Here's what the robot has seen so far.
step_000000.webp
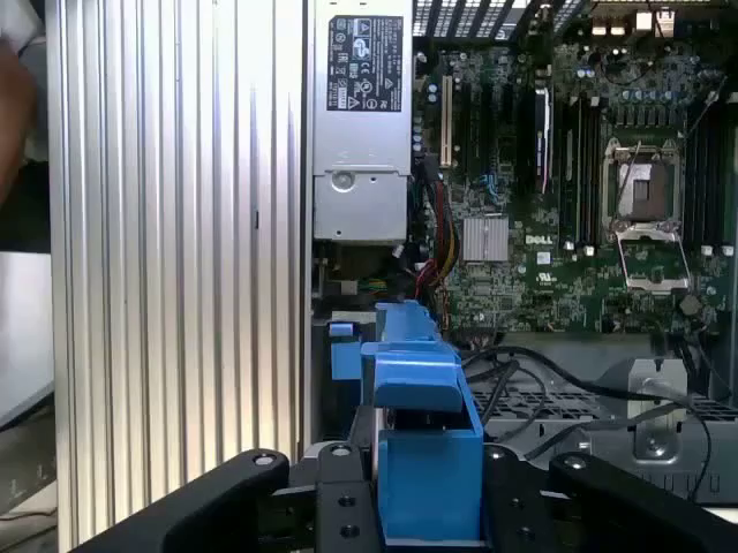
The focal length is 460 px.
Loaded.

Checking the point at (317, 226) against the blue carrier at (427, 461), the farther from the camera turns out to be the point at (317, 226).
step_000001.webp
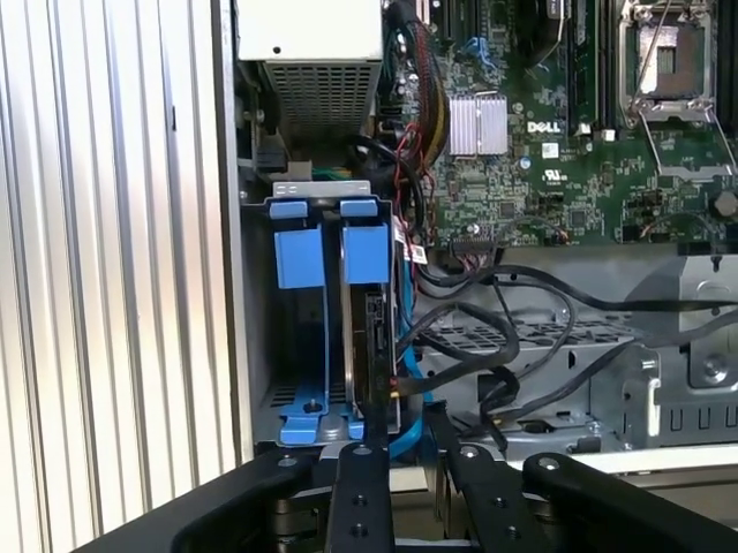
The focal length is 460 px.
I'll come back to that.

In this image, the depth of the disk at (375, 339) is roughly 21.7 centimeters.
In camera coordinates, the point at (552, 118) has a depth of 35.1 centimeters.
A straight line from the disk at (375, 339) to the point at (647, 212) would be 27.7 centimeters long.
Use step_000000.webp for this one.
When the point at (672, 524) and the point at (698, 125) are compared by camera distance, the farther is the point at (698, 125).
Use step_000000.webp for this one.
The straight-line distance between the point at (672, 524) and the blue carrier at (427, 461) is 5.0 centimeters.
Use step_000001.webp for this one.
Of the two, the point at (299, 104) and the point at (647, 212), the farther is the point at (647, 212).
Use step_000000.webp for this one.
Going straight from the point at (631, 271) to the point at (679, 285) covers 4.4 centimeters.
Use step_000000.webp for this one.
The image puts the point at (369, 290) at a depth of 39.1 centimeters.
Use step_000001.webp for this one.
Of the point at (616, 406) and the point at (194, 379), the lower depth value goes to the point at (616, 406).
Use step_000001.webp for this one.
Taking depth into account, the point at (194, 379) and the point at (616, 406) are 29.3 centimeters apart.
